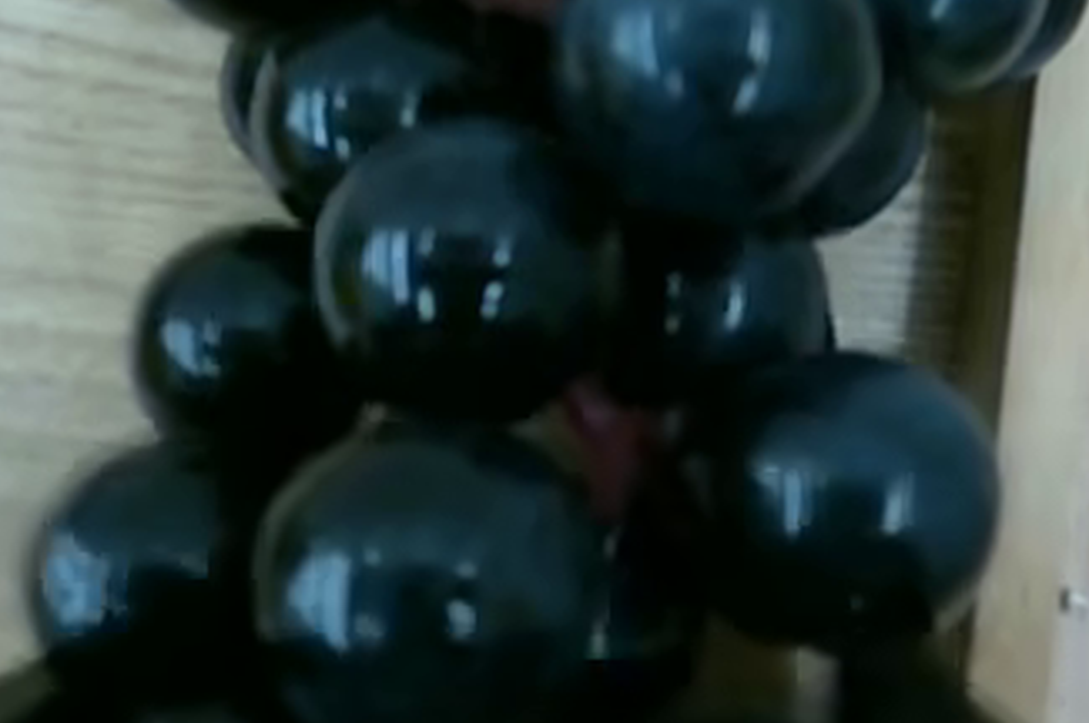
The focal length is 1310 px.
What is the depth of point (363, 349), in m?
0.09
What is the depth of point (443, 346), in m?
0.08
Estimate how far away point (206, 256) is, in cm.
10.0
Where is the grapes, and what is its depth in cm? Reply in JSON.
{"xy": [571, 279], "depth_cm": 8.5}
